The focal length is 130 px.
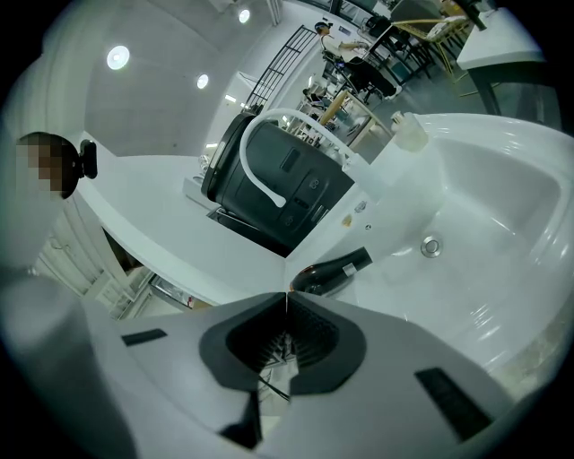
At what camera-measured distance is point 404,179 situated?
253 mm

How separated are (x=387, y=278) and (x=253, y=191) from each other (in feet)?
2.074

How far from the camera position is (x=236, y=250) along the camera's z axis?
520 mm

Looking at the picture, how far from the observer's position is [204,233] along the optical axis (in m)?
0.488

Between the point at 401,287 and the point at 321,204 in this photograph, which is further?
the point at 321,204

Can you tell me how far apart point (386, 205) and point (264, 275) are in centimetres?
46.6

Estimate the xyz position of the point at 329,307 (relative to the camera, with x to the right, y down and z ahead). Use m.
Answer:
(0.027, 0.051, 0.076)

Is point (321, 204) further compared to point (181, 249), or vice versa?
point (321, 204)

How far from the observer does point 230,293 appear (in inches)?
17.10

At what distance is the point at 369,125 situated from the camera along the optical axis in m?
0.752

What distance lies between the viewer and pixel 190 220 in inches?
19.14

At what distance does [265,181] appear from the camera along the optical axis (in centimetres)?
63.0

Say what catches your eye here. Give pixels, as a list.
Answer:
- hair dryer (332,272)

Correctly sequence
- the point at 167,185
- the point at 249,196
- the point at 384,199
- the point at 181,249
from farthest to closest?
the point at 167,185
the point at 249,196
the point at 181,249
the point at 384,199

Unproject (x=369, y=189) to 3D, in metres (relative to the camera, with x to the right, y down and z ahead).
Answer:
(0.210, -0.098, 0.312)

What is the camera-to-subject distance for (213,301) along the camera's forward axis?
0.502 metres

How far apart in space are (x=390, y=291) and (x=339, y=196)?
1.816ft

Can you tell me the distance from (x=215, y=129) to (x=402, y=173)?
6.515 meters
